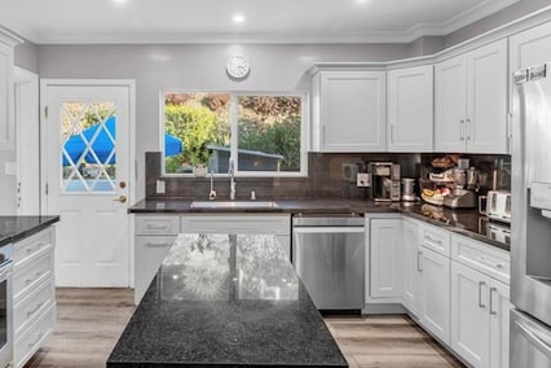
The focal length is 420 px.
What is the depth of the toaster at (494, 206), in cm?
282.0
